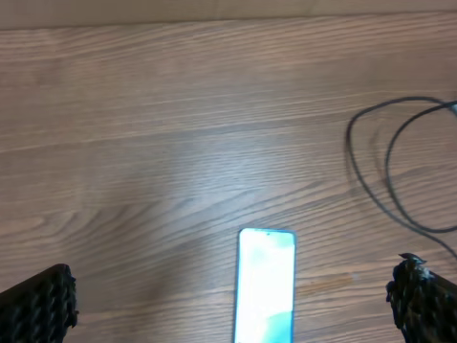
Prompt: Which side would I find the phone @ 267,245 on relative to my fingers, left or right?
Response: right

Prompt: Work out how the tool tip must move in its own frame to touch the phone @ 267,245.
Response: right: 2.2 inches; down: 7.7 inches; forward: 10.0 inches

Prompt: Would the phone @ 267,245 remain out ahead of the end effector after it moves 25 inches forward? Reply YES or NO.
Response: NO

